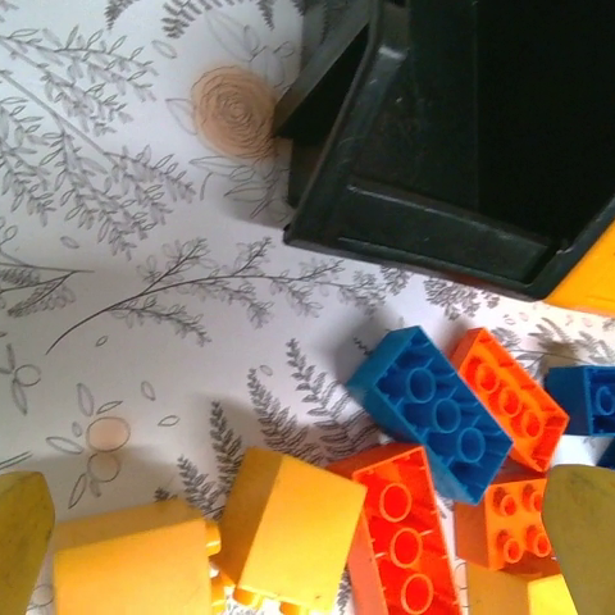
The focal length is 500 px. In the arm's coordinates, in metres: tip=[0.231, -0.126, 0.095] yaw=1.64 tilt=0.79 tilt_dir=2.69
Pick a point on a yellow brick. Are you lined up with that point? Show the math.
Yellow brick: at (133, 560)
Going straight down, the gripper lands at: (185, 460)
Error right in the picture ~ -0.021 m
Error up in the picture ~ -0.023 m
Picture right, in the arm's axes = (cos(yaw), sin(yaw)) = (cos(1.64), sin(1.64)) = (-0.069, 0.998)
Picture up, in the arm's axes = (-sin(yaw), cos(yaw)) = (-0.998, -0.069)
Move = error right * picture right + error up * picture up = -0.021 * (-0.069, 0.998) + (-0.023) * (-0.998, -0.069) = (0.024, -0.019) m
Target = tip + move = (0.231, -0.126) + (0.024, -0.019) = (0.255, -0.145) m
Distance to move = sqrt(0.024**2 + (-0.019)**2) = 0.031 m
Lined up (within 0.02 m)? 0.031 >= 0.02, so no
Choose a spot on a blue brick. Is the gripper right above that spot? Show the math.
Blue brick: at (406, 385)
Going straight down, the gripper lands at: (185, 460)
Error right in the picture ~ 0.076 m
Error up in the picture ~ 0.024 m
Picture right, in the arm's axes = (cos(yaw), sin(yaw)) = (cos(1.64), sin(1.64)) = (-0.069, 0.998)
Picture up, in the arm's axes = (-sin(yaw), cos(yaw)) = (-0.998, -0.069)
Move = error right * picture right + error up * picture up = 0.076 * (-0.069, 0.998) + 0.024 * (-0.998, -0.069) = (-0.029, 0.074) m
Target = tip + move = (0.231, -0.126) + (-0.029, 0.074) = (0.202, -0.052) m
Distance to move = sqrt((-0.029)**2 + 0.074**2) = 0.079 m
Lined up (within 0.02 m)? 0.079 >= 0.02, so no
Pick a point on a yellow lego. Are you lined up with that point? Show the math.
Yellow lego: at (292, 513)
Going straight down, the gripper lands at: (185, 460)
Error right in the picture ~ 0.025 m
Error up in the picture ~ -0.015 m
Picture right, in the arm's axes = (cos(yaw), sin(yaw)) = (cos(1.64), sin(1.64)) = (-0.069, 0.998)
Picture up, in the arm's axes = (-sin(yaw), cos(yaw)) = (-0.998, -0.069)
Move = error right * picture right + error up * picture up = 0.025 * (-0.069, 0.998) + (-0.015) * (-0.998, -0.069) = (0.013, 0.026) m
Target = tip + move = (0.231, -0.126) + (0.013, 0.026) = (0.244, -0.100) m
Distance to move = sqrt(0.013**2 + 0.026**2) = 0.029 m
Lined up (within 0.02 m)? 0.029 >= 0.02, so no
